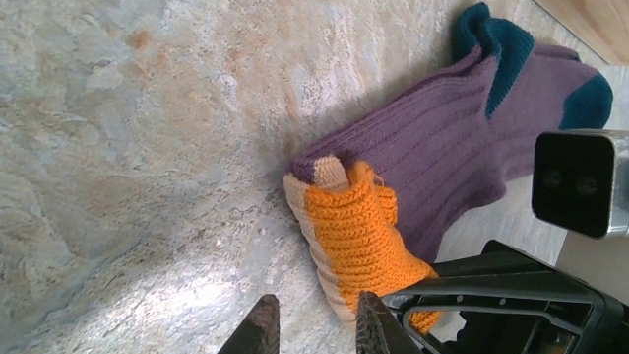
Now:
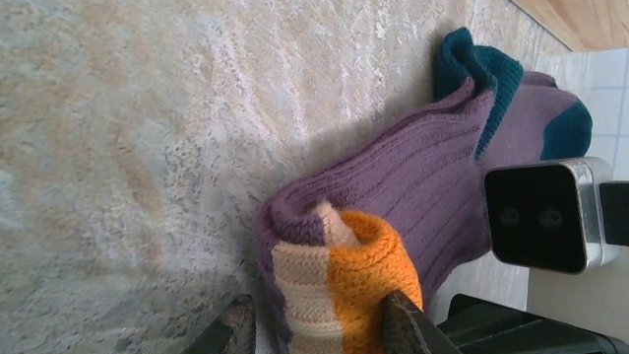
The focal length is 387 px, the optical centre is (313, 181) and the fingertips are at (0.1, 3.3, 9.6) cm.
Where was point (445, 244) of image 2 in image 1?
[456, 187]
